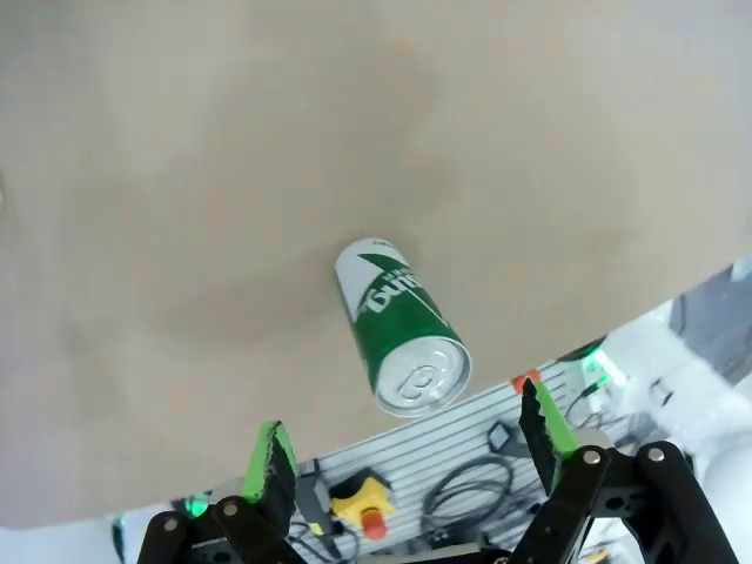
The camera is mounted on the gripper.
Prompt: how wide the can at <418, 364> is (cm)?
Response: 4.6 cm

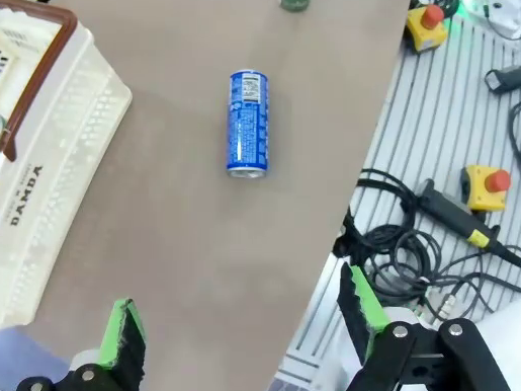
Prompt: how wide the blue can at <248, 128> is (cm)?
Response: 4.8 cm

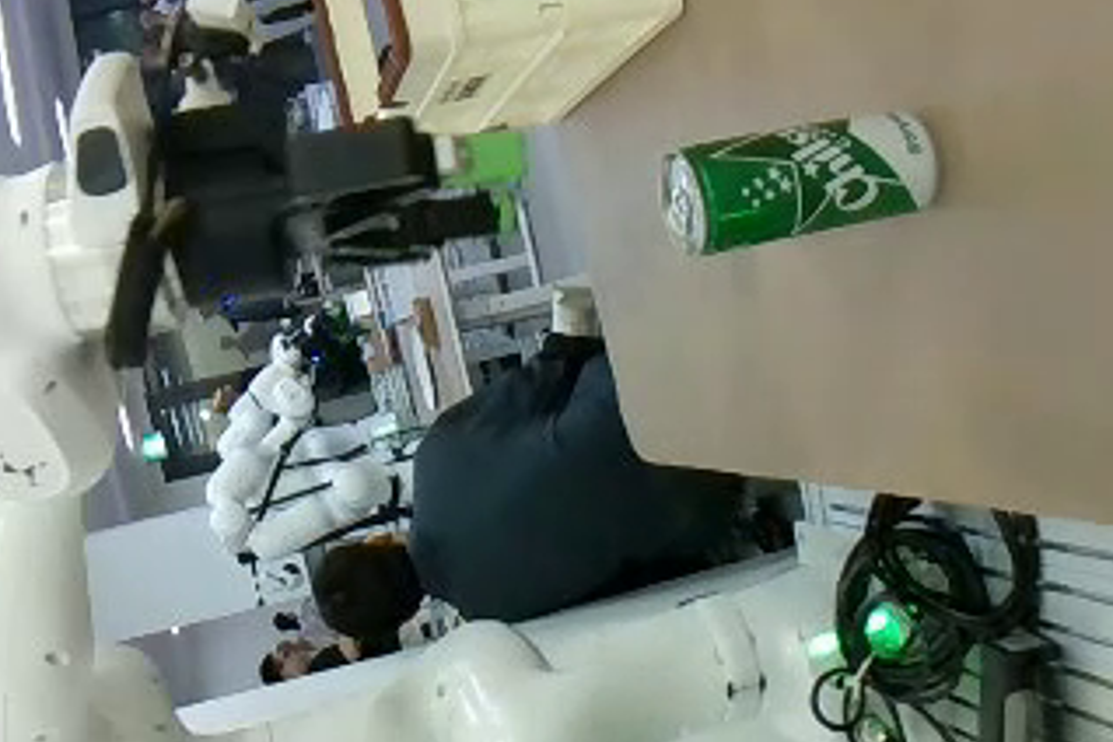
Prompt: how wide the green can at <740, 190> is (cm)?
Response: 5.0 cm

